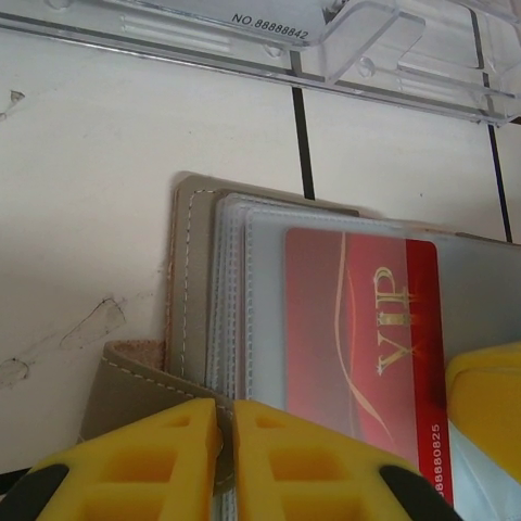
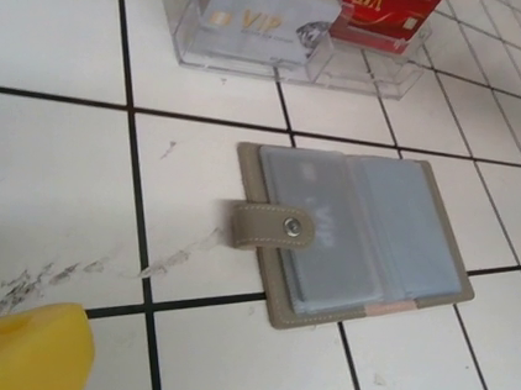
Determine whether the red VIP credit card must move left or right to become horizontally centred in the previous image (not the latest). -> left
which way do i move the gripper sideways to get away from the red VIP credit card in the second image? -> left
